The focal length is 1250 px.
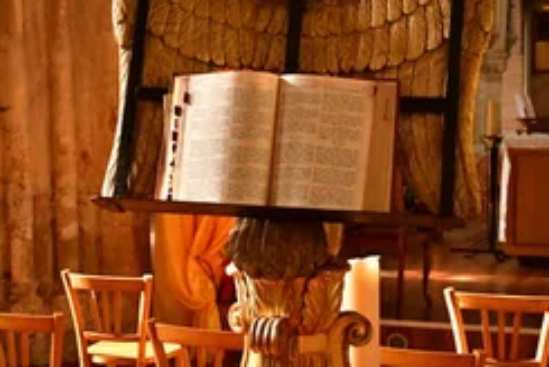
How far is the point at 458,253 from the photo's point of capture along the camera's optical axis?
956cm

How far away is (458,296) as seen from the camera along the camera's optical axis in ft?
14.5

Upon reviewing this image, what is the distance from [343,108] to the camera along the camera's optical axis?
239 centimetres

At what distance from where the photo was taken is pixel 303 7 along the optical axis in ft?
8.61

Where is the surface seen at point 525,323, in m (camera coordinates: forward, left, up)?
(7.04, -1.38, -0.77)

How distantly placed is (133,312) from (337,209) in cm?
488

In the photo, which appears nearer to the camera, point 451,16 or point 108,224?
point 451,16

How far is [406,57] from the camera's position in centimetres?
258

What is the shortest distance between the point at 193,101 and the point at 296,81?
8.3 inches

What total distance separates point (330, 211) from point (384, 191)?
0.44ft

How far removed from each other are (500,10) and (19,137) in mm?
12530

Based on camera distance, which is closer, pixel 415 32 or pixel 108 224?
pixel 415 32

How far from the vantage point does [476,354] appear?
11.0ft

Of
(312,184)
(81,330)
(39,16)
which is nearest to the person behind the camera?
(312,184)

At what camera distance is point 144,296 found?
4.59 meters

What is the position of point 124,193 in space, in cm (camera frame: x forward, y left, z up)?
(259, 31, -2)

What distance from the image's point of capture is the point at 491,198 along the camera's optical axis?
398 inches

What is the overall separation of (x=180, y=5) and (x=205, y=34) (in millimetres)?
82

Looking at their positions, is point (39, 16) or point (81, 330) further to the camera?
point (39, 16)

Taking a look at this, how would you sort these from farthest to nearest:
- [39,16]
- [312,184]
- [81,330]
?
[39,16], [81,330], [312,184]

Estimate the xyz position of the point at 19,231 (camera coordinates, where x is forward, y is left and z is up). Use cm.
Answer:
(646, 133, -25)

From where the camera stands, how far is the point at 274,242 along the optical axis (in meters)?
2.58

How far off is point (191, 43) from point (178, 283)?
3947 millimetres
